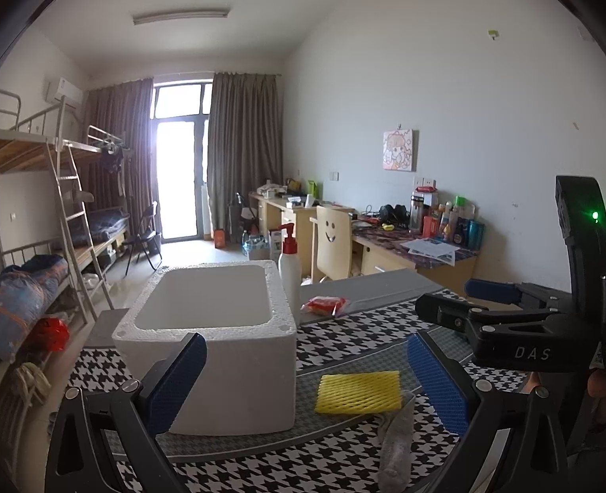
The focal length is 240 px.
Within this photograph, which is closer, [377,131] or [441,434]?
[441,434]

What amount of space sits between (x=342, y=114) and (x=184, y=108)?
2636mm

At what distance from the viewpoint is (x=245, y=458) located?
19.2cm

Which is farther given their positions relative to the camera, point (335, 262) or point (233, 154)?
point (233, 154)

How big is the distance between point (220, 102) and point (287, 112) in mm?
1072

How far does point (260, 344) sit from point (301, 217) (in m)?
1.792

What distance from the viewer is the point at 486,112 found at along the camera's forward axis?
0.876 m

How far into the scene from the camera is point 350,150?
2.099 m

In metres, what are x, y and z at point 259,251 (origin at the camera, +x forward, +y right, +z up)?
(2.729, -0.496, -0.058)

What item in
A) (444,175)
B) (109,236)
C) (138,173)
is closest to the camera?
(444,175)

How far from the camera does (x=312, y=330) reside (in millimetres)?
453

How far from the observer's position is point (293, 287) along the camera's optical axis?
0.429 m

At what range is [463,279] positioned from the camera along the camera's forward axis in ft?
3.427

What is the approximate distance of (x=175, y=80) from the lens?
2.779 metres

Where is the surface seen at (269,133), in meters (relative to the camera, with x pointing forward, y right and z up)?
(3.610, -0.535, 1.832)

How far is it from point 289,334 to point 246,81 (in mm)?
4172

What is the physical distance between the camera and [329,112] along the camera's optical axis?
7.621ft

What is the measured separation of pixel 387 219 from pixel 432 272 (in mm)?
684

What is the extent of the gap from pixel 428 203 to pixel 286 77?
3345mm

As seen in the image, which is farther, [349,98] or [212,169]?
[212,169]

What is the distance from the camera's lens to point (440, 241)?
113.8 centimetres

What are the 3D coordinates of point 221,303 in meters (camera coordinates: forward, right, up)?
(0.331, -0.118, -0.081)

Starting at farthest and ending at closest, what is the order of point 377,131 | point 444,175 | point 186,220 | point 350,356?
1. point 186,220
2. point 377,131
3. point 444,175
4. point 350,356
